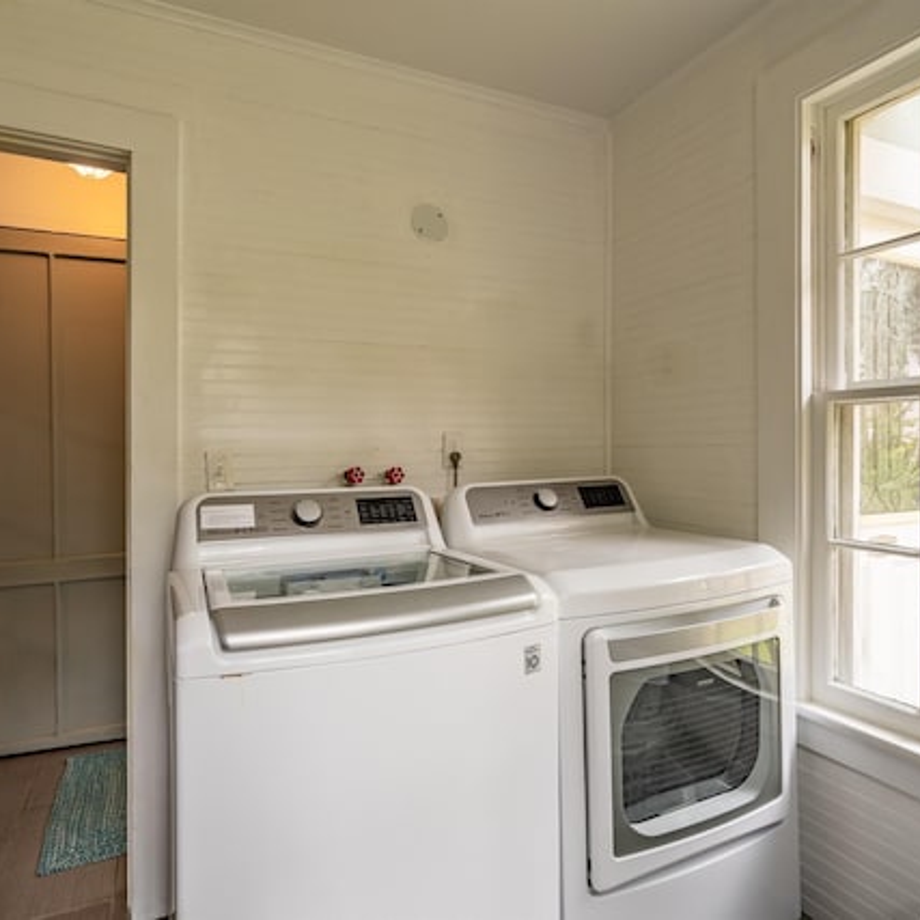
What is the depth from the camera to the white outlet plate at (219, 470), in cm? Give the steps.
Edges: (217, 449), (217, 491)
True span across the view ≈ 12.2 cm
Apparent span = 491 - 449 = 42 px
Focal length ≈ 620 px
Distance from the camera = focal length * true span / apparent span = 620 * 12.2 / 42 = 180.1 cm
